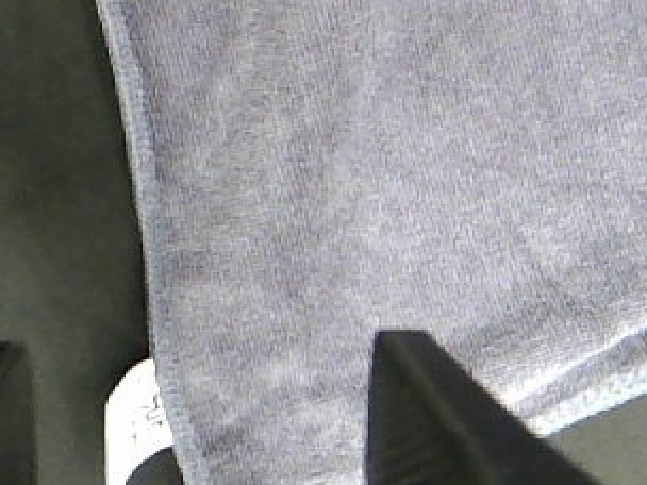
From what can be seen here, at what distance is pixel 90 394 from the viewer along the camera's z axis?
27.0 cm

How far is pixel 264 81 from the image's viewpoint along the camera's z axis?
25.7cm

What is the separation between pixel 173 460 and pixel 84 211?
0.232 feet

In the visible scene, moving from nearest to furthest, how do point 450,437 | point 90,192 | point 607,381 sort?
point 450,437 < point 90,192 < point 607,381

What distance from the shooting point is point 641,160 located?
281mm

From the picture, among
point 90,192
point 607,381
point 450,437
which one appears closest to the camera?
point 450,437

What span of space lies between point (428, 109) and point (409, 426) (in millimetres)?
169

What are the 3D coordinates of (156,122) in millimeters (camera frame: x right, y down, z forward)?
(-41, -29, 255)

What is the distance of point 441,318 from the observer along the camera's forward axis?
28.1 cm

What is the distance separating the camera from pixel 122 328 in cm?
26.8

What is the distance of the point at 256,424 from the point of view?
27.7 centimetres

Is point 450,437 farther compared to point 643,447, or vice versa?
point 643,447

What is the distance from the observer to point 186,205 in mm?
261

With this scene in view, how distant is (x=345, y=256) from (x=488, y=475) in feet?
0.60

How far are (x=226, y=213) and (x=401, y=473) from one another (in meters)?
0.16

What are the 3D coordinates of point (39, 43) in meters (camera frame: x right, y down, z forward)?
(-0.068, -0.048, 0.245)

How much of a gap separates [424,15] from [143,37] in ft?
0.23

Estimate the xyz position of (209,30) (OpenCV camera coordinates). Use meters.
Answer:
(-0.027, -0.051, 0.251)

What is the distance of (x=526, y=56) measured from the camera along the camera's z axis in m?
0.27

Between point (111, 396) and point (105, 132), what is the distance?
2.61 inches

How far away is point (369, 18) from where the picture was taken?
0.846 ft

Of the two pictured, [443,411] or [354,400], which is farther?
[354,400]

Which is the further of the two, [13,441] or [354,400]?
[354,400]
